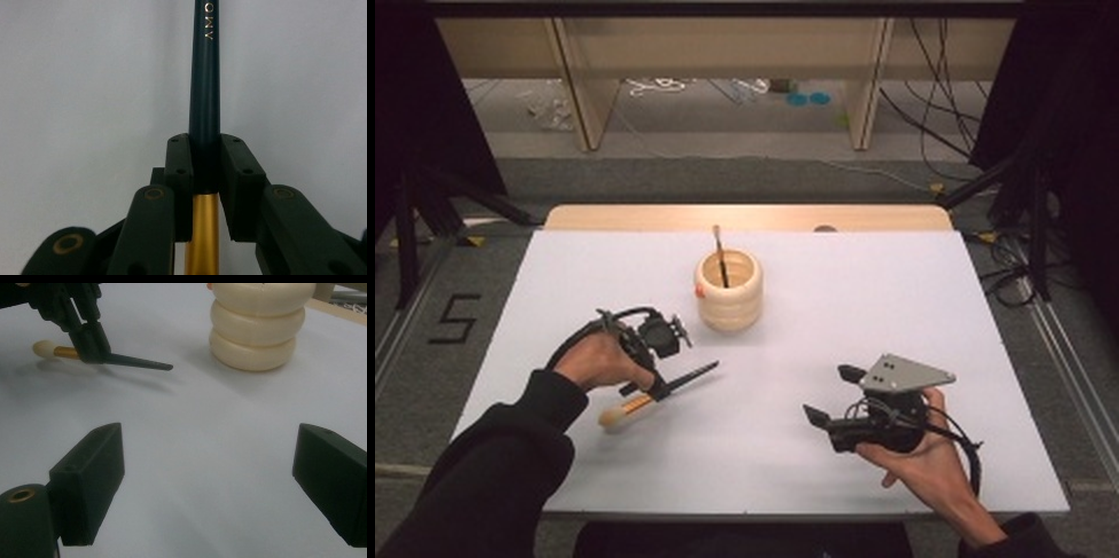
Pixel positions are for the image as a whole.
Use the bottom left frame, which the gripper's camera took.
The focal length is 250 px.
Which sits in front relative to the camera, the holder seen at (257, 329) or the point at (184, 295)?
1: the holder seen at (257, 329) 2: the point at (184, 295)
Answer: 1
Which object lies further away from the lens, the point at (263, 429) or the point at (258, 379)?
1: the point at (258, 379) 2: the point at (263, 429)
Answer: 1
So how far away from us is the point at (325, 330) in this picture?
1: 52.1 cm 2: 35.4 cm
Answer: 2
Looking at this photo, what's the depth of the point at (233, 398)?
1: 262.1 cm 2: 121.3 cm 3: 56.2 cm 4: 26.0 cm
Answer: 4
